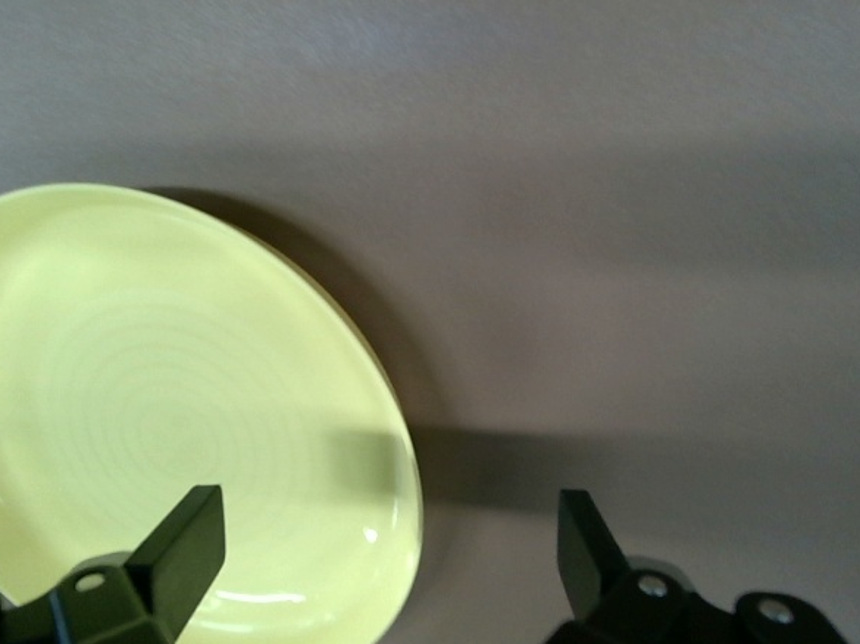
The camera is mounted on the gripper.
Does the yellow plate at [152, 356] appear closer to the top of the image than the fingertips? Yes.
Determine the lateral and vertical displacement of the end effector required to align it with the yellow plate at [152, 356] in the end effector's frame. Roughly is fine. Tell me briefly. You'd move 8 cm left and 4 cm up.
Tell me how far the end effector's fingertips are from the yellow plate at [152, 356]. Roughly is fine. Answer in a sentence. Distance from the claw tips to the yellow plate at [152, 356] is estimated at 9 cm.
